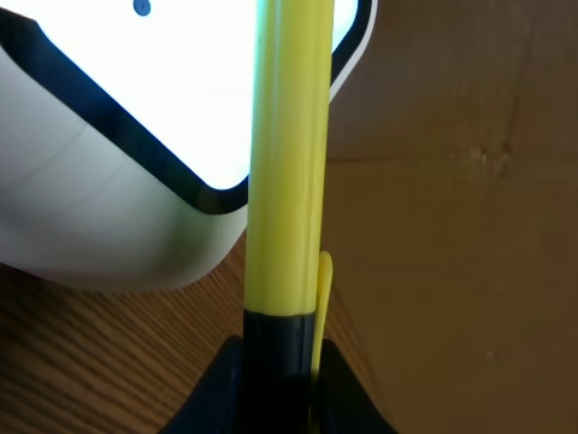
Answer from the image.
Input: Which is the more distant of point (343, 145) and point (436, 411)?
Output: point (436, 411)
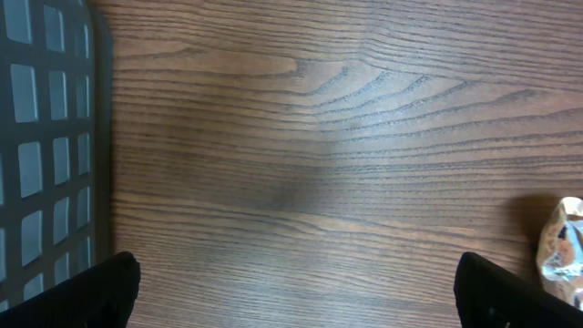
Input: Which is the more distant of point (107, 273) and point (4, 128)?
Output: point (4, 128)
